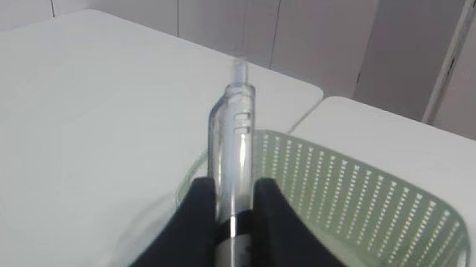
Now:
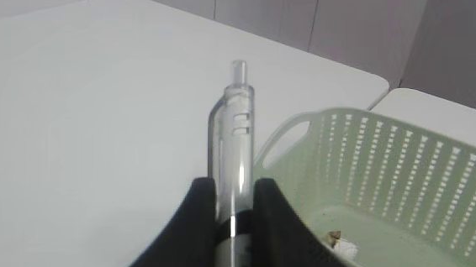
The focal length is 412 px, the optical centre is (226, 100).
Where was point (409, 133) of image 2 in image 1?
[321, 153]
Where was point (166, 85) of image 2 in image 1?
[130, 105]
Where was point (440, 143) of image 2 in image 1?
[344, 162]
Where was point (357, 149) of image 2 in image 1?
[286, 165]
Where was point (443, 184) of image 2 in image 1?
[349, 192]
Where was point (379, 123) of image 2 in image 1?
[300, 145]
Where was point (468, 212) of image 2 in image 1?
[368, 214]
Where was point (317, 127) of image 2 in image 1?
hidden
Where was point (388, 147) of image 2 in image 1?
[308, 164]
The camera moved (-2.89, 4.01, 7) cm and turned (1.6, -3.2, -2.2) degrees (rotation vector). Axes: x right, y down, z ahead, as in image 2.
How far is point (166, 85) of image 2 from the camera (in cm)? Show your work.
Same point in image 1: (130, 105)
Lens distortion: small
Corrected for the turn = (130, 105) rotated by (-1.6, 3.2, 2.2) degrees = (154, 113)
Disparity in y = 113 - 85 = 28 px
Pixels from centre = 113 - 100 = 13 px
Depth = (focal length * move down - pixels from centre * move ahead) / disparity = (412 * 4.01 - 13 * 7) / 28 = (1652.12 - 91) / 28 = 1561.12 / 28 = 55.8 cm
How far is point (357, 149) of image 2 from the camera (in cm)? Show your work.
Same point in image 1: (286, 165)
Lens distortion: small
Corrected for the turn = (286, 165) rotated by (-1.6, 3.2, 2.2) degrees = (307, 180)
Disparity in x = 307 - 357 = -50 px
Pixels from centre = 307 - 226 = 81 px
Depth = (focal length * move right - pixels from centre * move ahead) / disparity = (412 * (-2.89) - 81 * 7) / (-50) = (-1190.68 - 567) / (-50) = -1757.68 / (-50) = 35.2 cm
